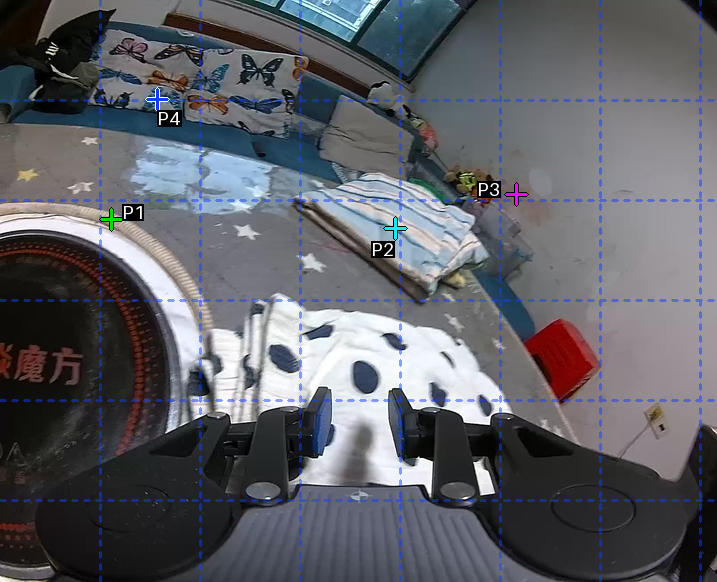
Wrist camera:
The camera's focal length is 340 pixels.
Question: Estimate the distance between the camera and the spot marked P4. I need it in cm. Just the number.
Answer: 102.0

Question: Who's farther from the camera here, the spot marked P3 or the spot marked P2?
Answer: spot marked P3

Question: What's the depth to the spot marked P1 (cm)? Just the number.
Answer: 20.9

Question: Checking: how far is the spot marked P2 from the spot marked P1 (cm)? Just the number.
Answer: 30.2

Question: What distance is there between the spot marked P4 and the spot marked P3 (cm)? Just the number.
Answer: 192.2

